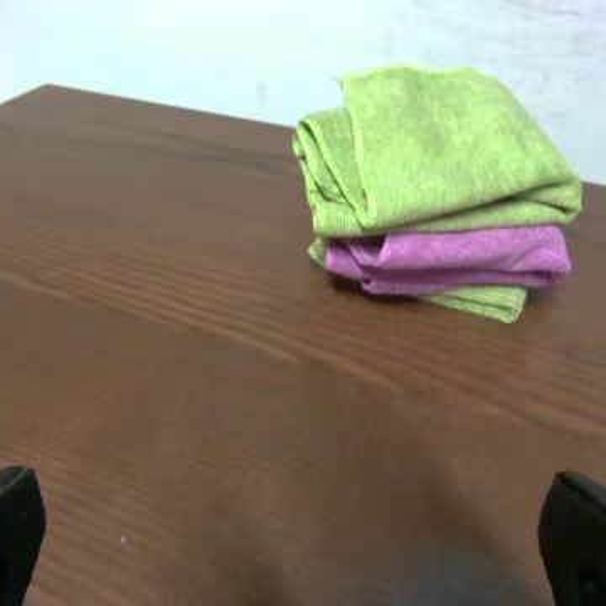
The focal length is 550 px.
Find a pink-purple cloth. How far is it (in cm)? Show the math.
Position in the image: (404, 263)
Opposite edges: (327, 268), (566, 255)
Size in the image = sqrt((566 - 327)^2 + (268 - 255)^2) = 239 px
Actual size: about 14.6 cm
Depth = focal length * actual size / size in the image = 550 * 14.6 / 239 = 33.6 cm
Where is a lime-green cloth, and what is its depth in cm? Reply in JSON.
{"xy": [494, 302], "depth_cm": 36.1}
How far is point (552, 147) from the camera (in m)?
0.33
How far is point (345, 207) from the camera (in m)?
0.32
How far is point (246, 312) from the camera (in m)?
0.37
